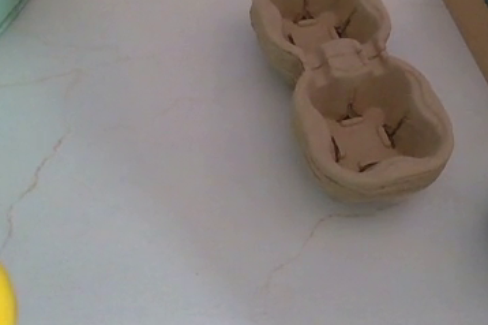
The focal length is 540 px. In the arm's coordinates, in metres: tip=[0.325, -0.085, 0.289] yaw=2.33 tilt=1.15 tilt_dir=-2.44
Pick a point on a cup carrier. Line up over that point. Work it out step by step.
Cup carrier: pixel (352, 81)
Where the gripper would land: below the image
Gap right in the image: about 0.084 m
Gap up in the image: about 0.229 m
Image right, in the arm's axes = (cos(yaw), sin(yaw)) = (cos(2.33), sin(2.33)) = (-0.688, 0.725)
Image up, in the arm's axes = (-sin(yaw), cos(yaw)) = (-0.725, -0.688)
Move = gap right * image right + gap up * image up = 0.084 * (-0.688, 0.725) + 0.229 * (-0.725, -0.688) = (-0.224, -0.097) m
New position = tip + move = (0.325, -0.085) + (-0.224, -0.097) = (0.101, -0.182) m
Length of the move = sqrt((-0.224)^2 + (-0.097)^2) = 0.244 m
Lined up before moving (within 0.02 m)? 0.244 >= 0.02, so no
